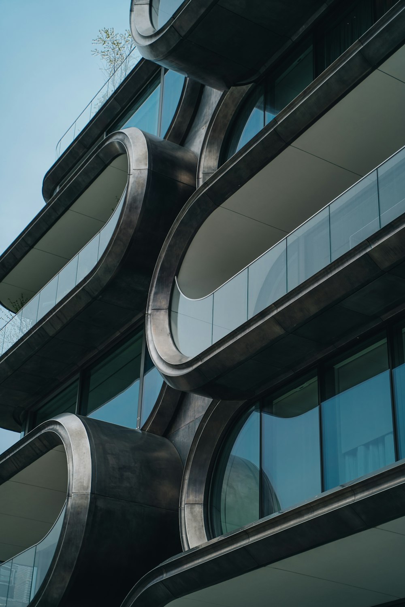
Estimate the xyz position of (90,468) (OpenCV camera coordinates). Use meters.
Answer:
(-2.09, 3.07, 14.77)

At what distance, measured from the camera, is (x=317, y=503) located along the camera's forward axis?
1012 cm

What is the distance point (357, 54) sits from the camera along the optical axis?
12297 millimetres

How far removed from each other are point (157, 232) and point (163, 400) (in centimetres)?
381

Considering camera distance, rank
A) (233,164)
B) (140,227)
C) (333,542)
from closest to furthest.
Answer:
(333,542), (233,164), (140,227)

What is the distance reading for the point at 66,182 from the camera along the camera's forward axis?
75.6ft

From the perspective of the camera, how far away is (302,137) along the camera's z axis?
1382cm

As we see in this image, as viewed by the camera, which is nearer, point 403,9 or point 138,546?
point 403,9

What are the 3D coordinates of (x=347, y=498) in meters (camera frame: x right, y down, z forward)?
(1.78, 2.39, 9.73)

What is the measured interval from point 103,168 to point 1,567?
392 inches

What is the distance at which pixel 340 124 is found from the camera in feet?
44.2

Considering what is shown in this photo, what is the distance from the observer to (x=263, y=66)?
17.1m

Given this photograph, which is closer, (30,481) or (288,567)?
(288,567)

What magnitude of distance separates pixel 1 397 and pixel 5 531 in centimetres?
496

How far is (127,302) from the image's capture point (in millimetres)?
19031

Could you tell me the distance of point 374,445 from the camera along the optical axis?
38.0ft

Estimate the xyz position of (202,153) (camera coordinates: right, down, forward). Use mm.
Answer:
(-5, -3450, 18234)

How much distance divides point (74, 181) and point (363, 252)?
487 inches

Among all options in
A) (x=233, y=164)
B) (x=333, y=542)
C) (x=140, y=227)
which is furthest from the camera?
(x=140, y=227)

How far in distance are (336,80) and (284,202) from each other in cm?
303

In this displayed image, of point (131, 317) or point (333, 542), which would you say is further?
point (131, 317)

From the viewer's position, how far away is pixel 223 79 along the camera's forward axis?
1736 cm

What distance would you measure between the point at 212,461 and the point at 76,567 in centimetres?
314
